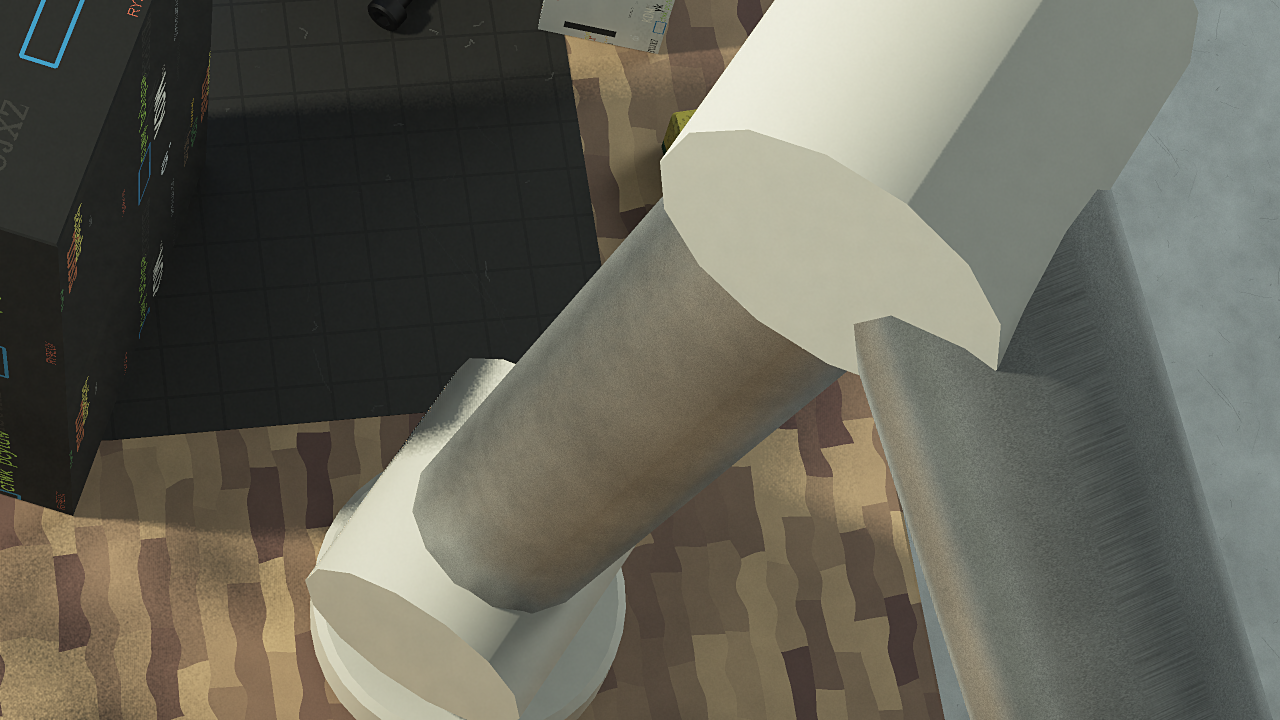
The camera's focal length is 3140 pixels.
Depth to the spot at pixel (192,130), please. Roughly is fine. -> It's about 1.4m away.
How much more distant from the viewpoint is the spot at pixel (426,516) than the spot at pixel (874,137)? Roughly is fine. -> Something like 0.5m.
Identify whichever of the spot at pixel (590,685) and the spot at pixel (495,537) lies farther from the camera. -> The spot at pixel (590,685).
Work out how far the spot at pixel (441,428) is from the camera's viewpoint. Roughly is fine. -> The camera is 1.3m from the spot at pixel (441,428).
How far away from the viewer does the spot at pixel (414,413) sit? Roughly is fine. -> The depth is 1.5m.
